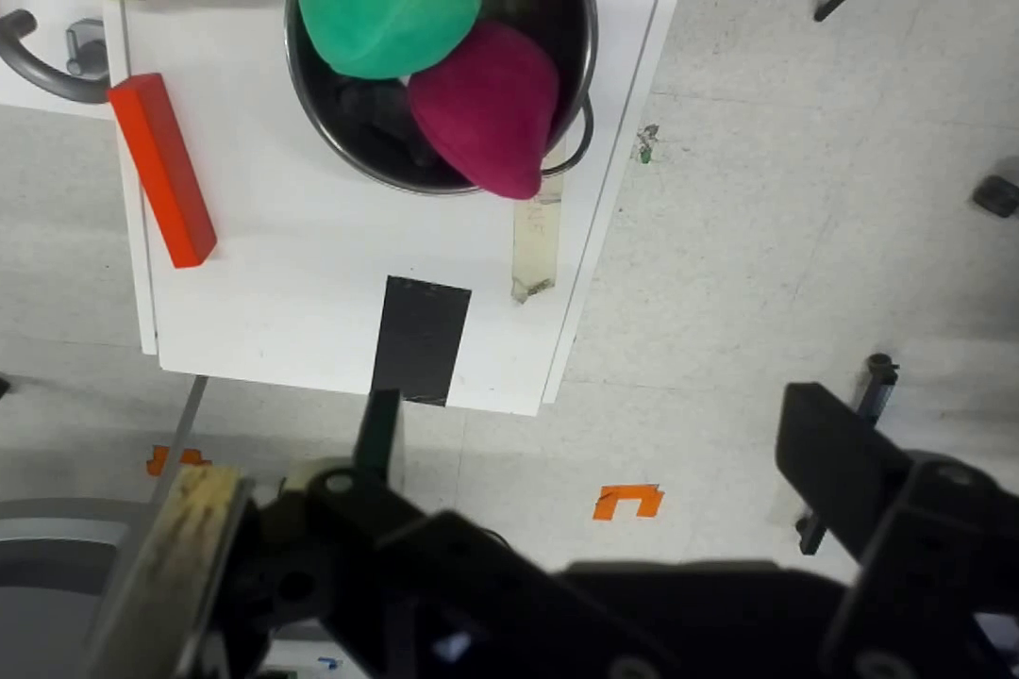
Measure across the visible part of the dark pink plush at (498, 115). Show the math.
Physical size: about 5.7 cm
Edges: (445, 158), (556, 69)
Apparent size = sqrt((556 - 445)^2 + (158 - 69)^2) = 142 px
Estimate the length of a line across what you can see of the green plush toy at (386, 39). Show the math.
Physical size: about 5.1 cm
Edges: (311, 39), (460, 39)
Apparent size = 460 - 311 = 149 px
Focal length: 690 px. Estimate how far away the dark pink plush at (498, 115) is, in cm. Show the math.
Distance from the camera = focal length * physical size / apparent size = 690 * 5.7 / 142 = 27.7 cm
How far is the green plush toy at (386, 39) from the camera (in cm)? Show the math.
Distance from the camera = focal length * physical size / apparent size = 690 * 5.1 / 149 = 23.6 cm
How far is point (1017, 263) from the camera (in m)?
1.268
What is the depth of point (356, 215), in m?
0.367
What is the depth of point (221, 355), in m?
0.418
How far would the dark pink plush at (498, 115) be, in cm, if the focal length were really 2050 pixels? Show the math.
Distance from the camera = focal length * physical size / apparent size = 2050 * 5.7 / 142 = 82.3 cm
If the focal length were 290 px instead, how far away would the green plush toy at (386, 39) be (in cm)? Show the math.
Distance from the camera = focal length * physical size / apparent size = 290 * 5.1 / 149 = 9.9 cm
